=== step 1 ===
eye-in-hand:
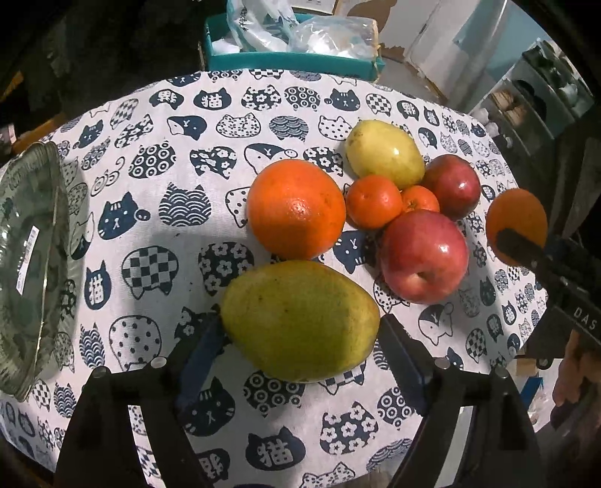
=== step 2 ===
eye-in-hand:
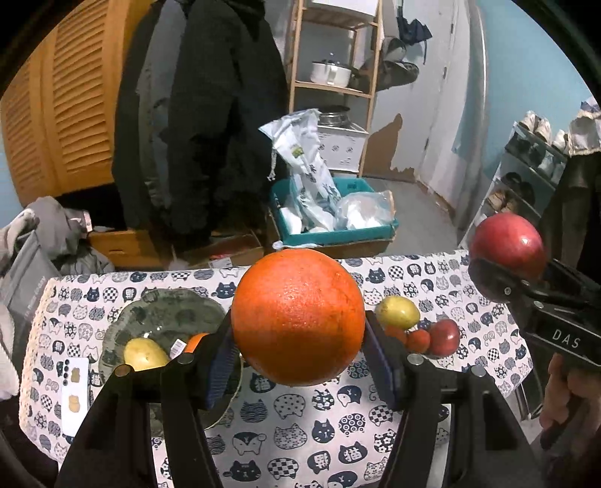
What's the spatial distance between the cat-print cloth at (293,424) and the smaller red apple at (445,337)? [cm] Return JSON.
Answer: {"answer_cm": 28.5}
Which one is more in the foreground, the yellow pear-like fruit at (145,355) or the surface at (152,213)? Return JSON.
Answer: {"answer": "yellow pear-like fruit at (145,355)"}
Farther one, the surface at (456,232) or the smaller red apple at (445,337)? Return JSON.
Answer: {"answer": "surface at (456,232)"}
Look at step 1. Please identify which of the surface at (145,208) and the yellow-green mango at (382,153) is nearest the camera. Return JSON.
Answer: {"answer": "surface at (145,208)"}
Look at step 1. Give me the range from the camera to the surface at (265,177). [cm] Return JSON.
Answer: {"answer_cm": 12.7}
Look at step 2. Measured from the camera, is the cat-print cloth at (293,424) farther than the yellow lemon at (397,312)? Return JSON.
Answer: {"answer": false}
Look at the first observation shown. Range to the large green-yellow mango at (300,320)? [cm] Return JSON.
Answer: {"answer_cm": 8.7}
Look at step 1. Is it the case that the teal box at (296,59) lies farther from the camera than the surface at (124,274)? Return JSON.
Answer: {"answer": true}
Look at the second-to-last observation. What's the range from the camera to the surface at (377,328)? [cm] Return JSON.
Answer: {"answer_cm": 10.1}
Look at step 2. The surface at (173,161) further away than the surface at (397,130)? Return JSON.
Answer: {"answer": false}
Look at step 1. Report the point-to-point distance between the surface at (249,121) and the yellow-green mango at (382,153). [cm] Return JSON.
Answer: {"answer_cm": 12.7}
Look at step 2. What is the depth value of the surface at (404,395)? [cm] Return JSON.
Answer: {"answer_cm": 6.0}
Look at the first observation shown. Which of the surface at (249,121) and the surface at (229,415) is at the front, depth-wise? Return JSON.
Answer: {"answer": "surface at (229,415)"}
